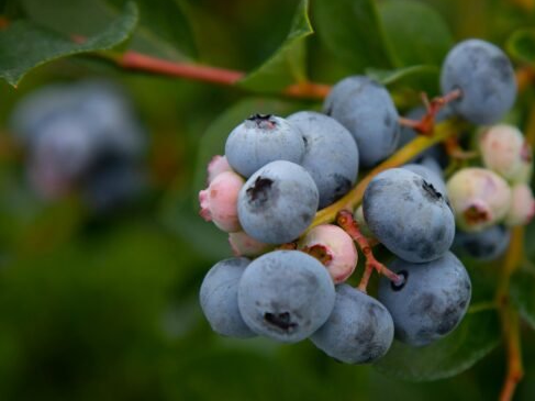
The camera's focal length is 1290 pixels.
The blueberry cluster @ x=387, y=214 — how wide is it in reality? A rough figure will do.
Probably around 4 cm.
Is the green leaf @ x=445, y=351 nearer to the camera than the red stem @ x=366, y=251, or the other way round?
The red stem, it seems.
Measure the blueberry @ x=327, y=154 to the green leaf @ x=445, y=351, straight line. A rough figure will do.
That's roughly 5 cm.
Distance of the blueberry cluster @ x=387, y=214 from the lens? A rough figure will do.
20 cm.
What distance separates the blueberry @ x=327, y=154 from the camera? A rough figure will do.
Roughly 20 cm.
